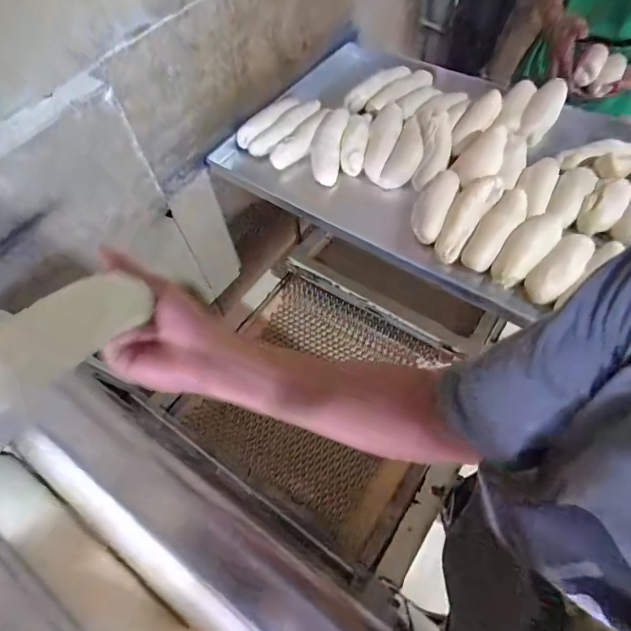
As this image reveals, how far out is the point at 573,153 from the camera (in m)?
0.652

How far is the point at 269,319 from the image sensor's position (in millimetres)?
841

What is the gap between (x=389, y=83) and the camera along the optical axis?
79.4cm

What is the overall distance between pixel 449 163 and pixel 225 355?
55.4cm

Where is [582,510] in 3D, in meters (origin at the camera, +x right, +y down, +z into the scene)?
(0.144, 0.105, 0.223)

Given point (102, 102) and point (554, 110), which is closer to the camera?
point (102, 102)

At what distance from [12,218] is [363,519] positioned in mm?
631

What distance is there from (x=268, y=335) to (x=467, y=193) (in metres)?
0.421

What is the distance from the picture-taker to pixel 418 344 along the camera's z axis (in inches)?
28.43

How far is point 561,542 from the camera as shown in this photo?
24.1 centimetres

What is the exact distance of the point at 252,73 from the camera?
75.2 centimetres

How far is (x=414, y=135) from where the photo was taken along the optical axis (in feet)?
2.389

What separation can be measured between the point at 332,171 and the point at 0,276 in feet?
1.678

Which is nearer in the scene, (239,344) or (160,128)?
(239,344)

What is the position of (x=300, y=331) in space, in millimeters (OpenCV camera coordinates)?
(-29, 31, 795)

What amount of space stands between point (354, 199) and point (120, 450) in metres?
0.508

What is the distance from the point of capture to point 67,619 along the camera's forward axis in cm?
34.5

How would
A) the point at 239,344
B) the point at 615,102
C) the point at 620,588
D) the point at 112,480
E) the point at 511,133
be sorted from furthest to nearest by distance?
1. the point at 615,102
2. the point at 511,133
3. the point at 112,480
4. the point at 239,344
5. the point at 620,588

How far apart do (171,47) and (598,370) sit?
649mm

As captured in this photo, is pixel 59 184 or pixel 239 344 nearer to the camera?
pixel 239 344

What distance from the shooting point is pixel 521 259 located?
0.641 m

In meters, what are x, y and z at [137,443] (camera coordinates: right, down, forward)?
(-0.181, 0.129, 0.421)

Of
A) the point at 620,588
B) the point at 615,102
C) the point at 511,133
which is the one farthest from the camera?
the point at 615,102
